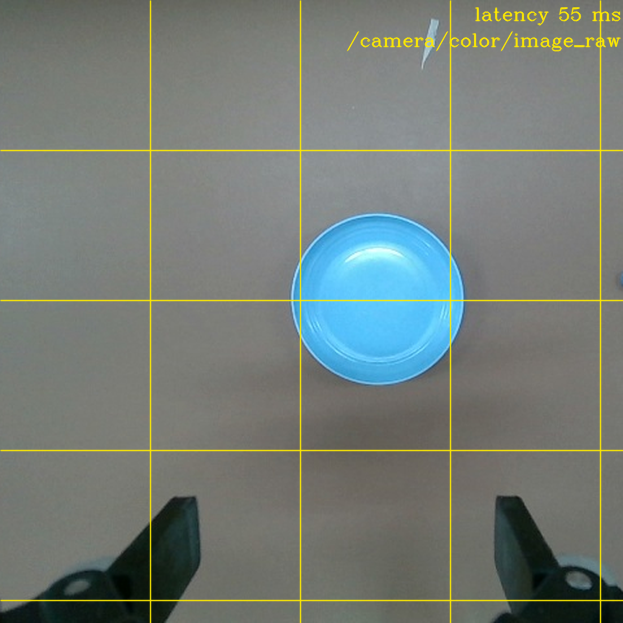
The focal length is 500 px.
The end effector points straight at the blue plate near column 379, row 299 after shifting 0.9 cm to the right and 4.6 cm up.
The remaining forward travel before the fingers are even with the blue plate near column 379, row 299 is 43.2 cm.
